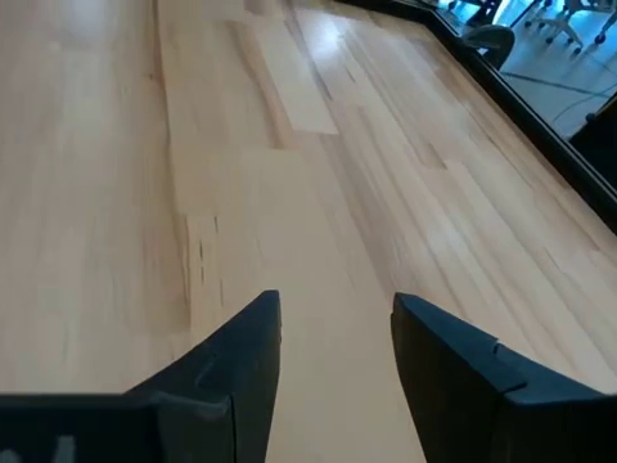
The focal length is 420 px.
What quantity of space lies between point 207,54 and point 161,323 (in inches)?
10.31

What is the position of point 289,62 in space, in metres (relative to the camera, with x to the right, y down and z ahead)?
(-0.018, -0.164, 0.404)

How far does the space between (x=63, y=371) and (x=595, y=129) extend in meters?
2.560

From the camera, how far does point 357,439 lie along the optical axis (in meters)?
0.185

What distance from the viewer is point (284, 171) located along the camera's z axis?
0.954 ft

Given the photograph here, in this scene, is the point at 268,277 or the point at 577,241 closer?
the point at 268,277

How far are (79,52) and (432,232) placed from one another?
11.48 inches

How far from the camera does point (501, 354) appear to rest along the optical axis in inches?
2.84

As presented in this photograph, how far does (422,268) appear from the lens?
0.273 meters

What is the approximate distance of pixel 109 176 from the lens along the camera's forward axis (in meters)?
0.236

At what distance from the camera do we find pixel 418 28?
0.605m

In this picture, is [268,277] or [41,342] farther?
[268,277]

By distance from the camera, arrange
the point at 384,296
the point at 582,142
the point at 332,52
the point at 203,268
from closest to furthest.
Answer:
the point at 203,268 → the point at 384,296 → the point at 332,52 → the point at 582,142

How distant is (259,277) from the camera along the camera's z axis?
225mm

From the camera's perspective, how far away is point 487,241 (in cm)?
31.8

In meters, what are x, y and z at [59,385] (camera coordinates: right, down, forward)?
(-0.097, 0.060, 0.159)

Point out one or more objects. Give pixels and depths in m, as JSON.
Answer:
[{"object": "table", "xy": [86, 193], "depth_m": 0.223}]

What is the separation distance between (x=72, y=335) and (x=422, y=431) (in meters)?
0.151
